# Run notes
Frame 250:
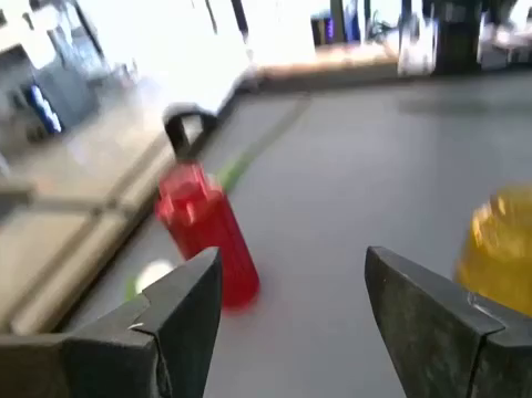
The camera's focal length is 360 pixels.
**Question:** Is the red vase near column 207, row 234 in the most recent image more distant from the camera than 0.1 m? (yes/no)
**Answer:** yes

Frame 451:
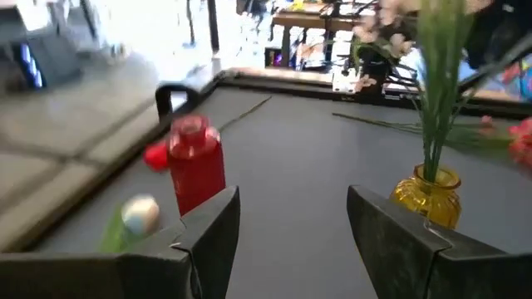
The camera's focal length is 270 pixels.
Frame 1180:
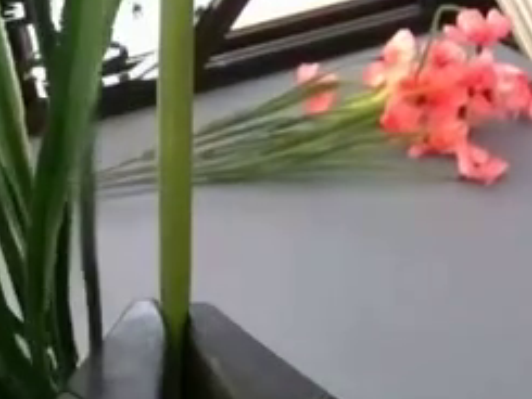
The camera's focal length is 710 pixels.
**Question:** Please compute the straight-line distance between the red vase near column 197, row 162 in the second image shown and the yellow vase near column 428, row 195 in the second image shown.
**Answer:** 0.199 m

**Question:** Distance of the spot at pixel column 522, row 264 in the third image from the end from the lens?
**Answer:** 0.198 m

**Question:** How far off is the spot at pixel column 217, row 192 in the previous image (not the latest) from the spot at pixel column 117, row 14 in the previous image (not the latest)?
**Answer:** 4.466 m

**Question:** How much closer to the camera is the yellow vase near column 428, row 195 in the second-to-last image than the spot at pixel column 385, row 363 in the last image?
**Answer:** 0.070 m

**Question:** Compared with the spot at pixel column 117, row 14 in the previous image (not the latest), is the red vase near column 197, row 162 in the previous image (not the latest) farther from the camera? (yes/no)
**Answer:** no

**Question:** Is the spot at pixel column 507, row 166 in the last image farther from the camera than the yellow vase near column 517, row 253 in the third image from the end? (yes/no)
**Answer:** yes

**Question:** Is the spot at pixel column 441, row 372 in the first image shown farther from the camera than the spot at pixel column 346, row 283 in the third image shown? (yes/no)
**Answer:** no

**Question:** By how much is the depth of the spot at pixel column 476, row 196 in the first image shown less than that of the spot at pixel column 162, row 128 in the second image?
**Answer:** 0.117 m

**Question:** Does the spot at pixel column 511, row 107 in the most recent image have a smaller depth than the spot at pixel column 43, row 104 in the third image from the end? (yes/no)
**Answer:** yes

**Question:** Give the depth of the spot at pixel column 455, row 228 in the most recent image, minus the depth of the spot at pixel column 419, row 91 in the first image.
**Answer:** -0.175 m

